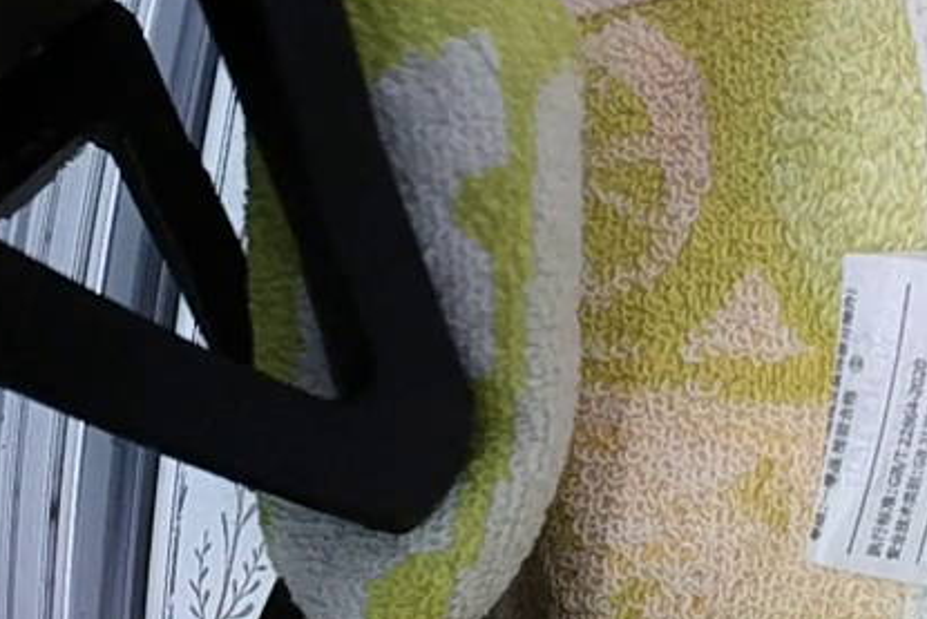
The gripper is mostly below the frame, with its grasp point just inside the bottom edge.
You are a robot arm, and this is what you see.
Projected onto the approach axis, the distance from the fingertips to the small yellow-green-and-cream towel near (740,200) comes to 2.0 cm.
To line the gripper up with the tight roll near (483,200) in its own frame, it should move 1.1 cm right and 5.7 cm up.
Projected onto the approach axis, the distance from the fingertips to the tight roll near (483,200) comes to 0.6 cm.
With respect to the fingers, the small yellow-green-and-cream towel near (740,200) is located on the right.
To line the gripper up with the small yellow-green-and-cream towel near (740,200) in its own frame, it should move 4.7 cm right and 5.1 cm up.
